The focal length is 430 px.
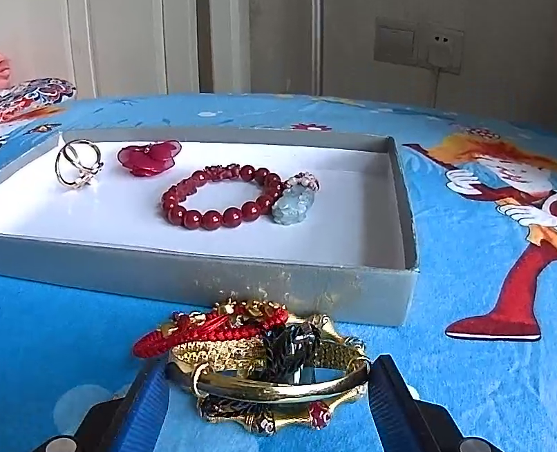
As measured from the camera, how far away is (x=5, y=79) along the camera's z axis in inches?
42.87

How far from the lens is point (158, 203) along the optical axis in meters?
0.280

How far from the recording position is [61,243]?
18.8cm

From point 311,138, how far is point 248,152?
4.9 cm

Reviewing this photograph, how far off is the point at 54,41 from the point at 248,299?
114.6 centimetres

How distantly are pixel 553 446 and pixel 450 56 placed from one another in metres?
0.763

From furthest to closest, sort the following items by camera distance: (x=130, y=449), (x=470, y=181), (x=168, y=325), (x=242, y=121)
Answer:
1. (x=242, y=121)
2. (x=470, y=181)
3. (x=168, y=325)
4. (x=130, y=449)

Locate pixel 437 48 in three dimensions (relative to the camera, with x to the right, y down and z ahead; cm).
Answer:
(30.4, -34.5, 72.9)

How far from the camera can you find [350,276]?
16.9cm

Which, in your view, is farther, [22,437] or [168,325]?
[168,325]

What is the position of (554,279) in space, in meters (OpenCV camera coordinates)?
(0.162, 0.028, 0.211)

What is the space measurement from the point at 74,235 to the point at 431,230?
0.225 meters

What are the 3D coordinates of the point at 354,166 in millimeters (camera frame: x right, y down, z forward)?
(57, -45, 318)

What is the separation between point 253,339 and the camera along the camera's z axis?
0.158m

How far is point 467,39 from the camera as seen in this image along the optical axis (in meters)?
0.696

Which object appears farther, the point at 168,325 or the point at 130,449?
the point at 168,325

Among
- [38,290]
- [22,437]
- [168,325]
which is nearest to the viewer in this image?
[22,437]

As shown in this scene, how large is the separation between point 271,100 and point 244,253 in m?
0.332

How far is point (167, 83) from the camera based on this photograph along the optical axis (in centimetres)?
93.3

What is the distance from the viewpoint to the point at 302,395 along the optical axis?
0.411 ft

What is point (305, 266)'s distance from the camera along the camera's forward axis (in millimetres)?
171

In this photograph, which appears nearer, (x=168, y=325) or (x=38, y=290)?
(x=168, y=325)

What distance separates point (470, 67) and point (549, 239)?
1.945 ft
